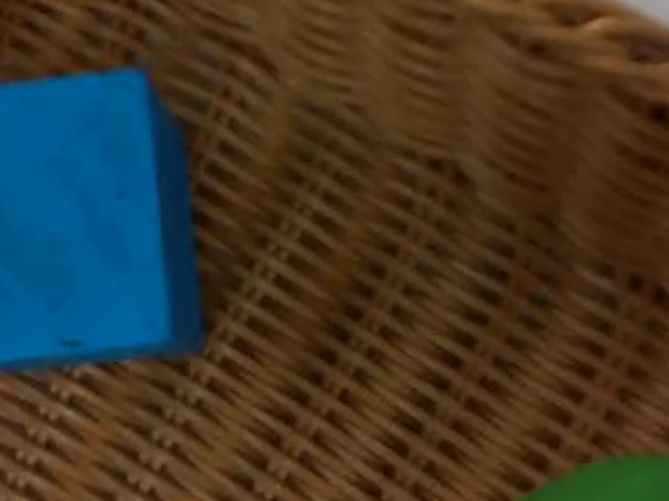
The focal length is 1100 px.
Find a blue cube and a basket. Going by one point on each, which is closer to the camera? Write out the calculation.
Blue cube: pixel (37, 199), depth ~ 18.9 cm
Basket: pixel (510, 230), depth ~ 23.8 cm
Depths: 18.9 < 23.8
Closer: blue cube
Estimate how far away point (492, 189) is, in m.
0.23
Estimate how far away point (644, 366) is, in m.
0.23
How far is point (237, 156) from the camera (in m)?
0.24
